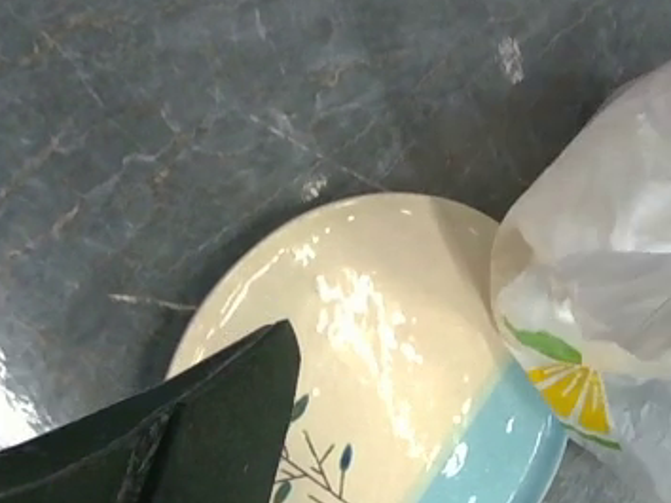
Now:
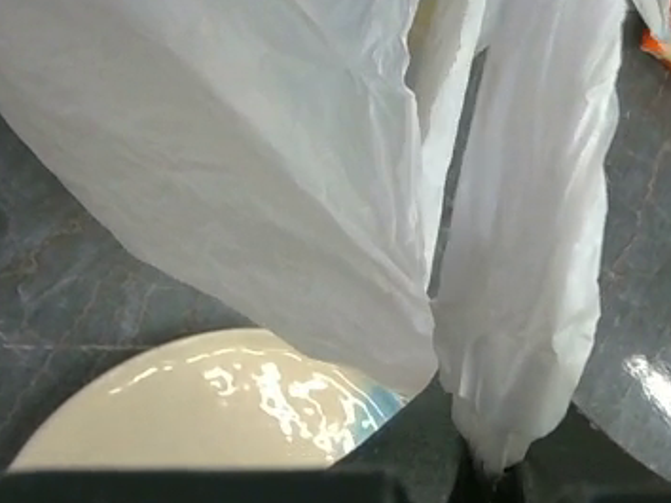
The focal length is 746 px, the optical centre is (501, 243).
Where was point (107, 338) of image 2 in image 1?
[362, 169]
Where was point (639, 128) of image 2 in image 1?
out of view
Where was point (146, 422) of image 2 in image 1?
[369, 255]
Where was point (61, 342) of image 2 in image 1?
[329, 156]
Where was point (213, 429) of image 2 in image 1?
[414, 287]
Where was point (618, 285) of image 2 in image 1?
out of view
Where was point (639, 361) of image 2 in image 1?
out of view
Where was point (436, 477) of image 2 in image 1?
on the gripper
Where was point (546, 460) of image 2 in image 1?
on the gripper
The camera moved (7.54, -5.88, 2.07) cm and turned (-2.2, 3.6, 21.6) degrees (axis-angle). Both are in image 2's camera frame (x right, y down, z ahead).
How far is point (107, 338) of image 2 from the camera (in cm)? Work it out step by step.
Match in image 1: (362, 169)
Lens distortion: small
With the camera's turn undone = (362, 169) rotated by (2.2, -3.6, -21.6) degrees = (290, 206)
Shift in x = 290 - 107 = 183 px
Pixels from centre = 290 - 501 = -211 px
Depth = (focal length × move right - pixels from centre × move ahead) / shift = (746 × 7.54 - (-211) × 2.07) / 183 = (5624.84 - (-436.77)) / 183 = 6061.61 / 183 = 33.1 cm
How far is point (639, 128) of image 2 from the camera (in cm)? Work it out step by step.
Match in image 1: out of view, so can't triangulate
Estimated depth ≈ 52.2 cm
